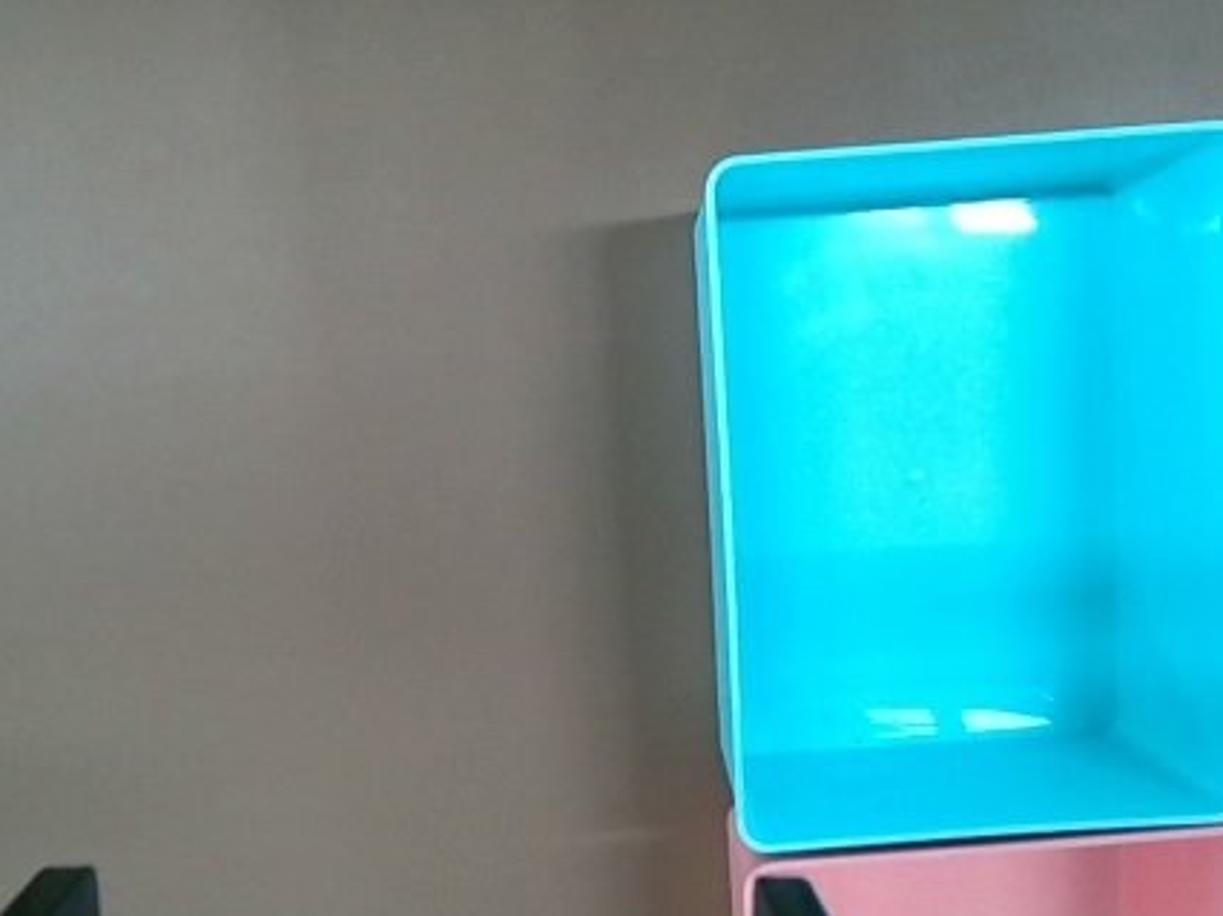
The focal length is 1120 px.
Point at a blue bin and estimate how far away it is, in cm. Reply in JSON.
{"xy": [977, 348], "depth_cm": 58.6}
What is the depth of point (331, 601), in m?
0.60
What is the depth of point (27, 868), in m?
0.62
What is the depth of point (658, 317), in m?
0.58
